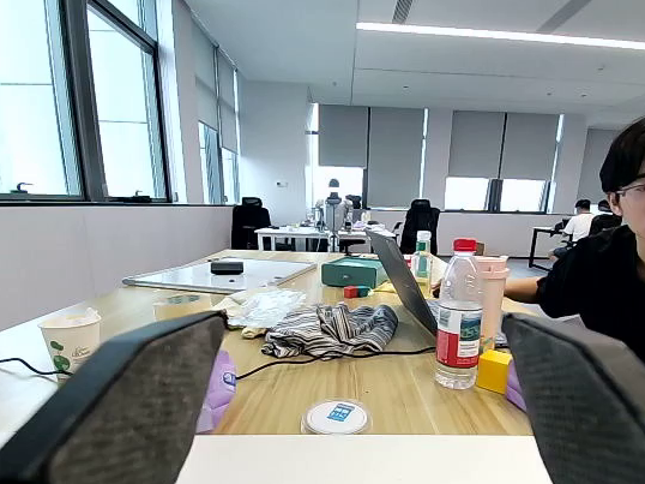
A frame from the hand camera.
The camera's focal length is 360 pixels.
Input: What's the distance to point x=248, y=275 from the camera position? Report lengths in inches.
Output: Looks like 48.9in.
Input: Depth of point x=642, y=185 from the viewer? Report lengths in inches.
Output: It's roughly 25.4in from the lens.
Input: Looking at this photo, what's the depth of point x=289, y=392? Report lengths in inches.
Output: Depth: 19.8in.
